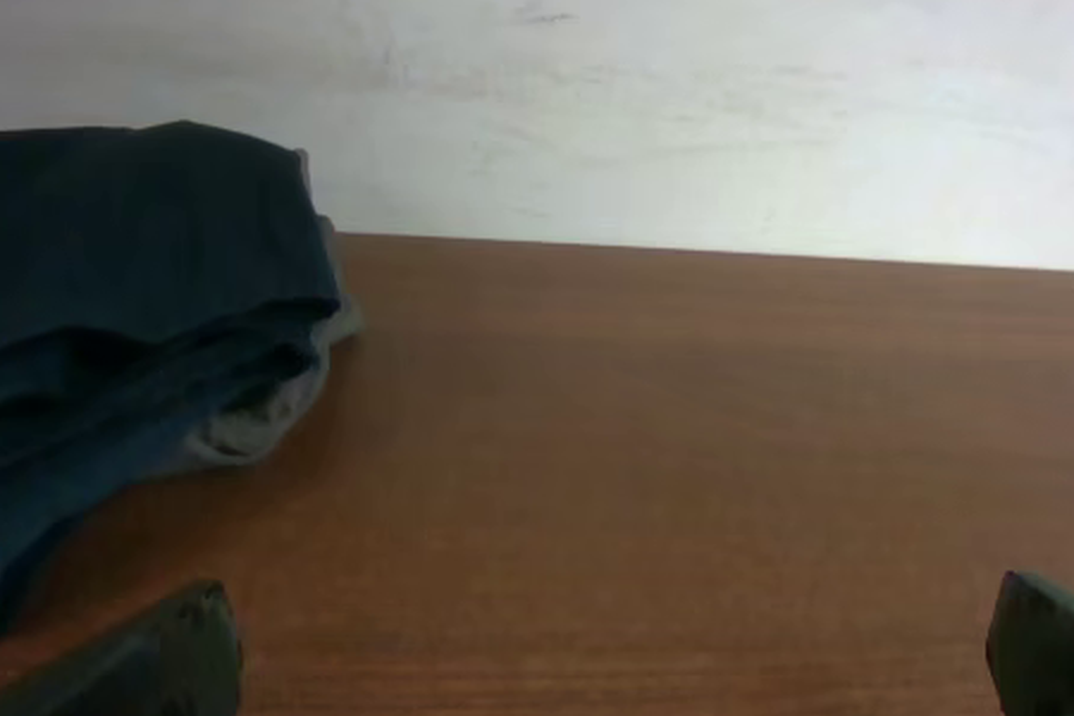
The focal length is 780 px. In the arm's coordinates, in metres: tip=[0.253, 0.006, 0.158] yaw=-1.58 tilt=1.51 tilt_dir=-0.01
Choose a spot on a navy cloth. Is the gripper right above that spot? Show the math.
Navy cloth: pixel (96, 289)
Spot straight below the gripper: below the picture
Offset right in the picture ≈ -0.197 m
Offset up in the picture ≈ 0.198 m
Picture right, in the arm's axes = (cos(yaw), sin(yaw)) = (cos(-1.58), sin(-1.58)) = (-0.009, -1.000)
Picture up, in the arm's axes = (-sin(yaw), cos(yaw)) = (1.000, -0.009)
Move = offset right · picture right + offset up · picture up = -0.197 · (-0.009, -1.000) + 0.198 · (1.000, -0.009) = (0.200, 0.195) m
New position = tip + move = (0.253, 0.006) + (0.200, 0.195) = (0.453, 0.201) m
Distance to move = √(0.200² + 0.195²) = 0.279 m
Lined up (within 0.02 m)? 0.279 ≥ 0.02, so no
